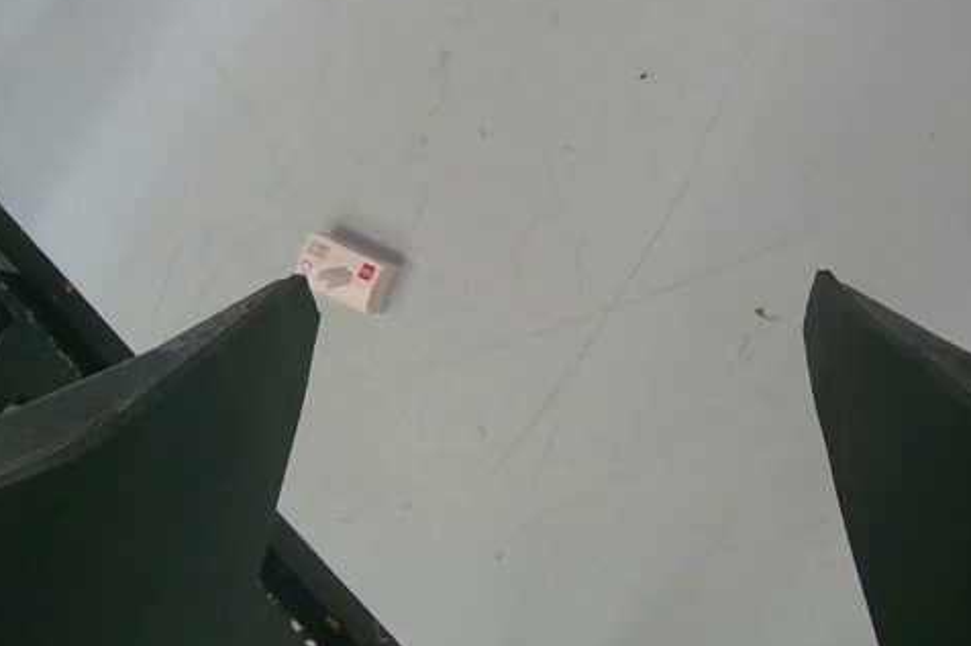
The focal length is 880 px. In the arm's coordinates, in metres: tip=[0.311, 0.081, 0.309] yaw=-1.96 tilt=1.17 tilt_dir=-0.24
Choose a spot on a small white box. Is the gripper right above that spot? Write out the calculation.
Small white box: pixel (345, 274)
Spot straight below the gripper: (768, 379)
Gap right in the image ≈ -0.227 m
Gap up in the image ≈ 0.061 m
Image right, in the arm's axes = (cos(yaw), sin(yaw)) = (cos(-1.96), sin(-1.96)) = (-0.379, -0.925)
Image up, in the arm's axes = (-sin(yaw), cos(yaw)) = (0.925, -0.379)
Move = gap right × image right + gap up × image up = -0.227 × (-0.379, -0.925) + 0.061 × (0.925, -0.379) = (0.142, 0.187) m
Target = tip + move = (0.311, 0.081) + (0.142, 0.187) = (0.453, 0.268) m
Length of the move = √(0.142² + 0.187²) = 0.235 m
Lined up (within 0.02 m)? 0.235 ≥ 0.02, so no
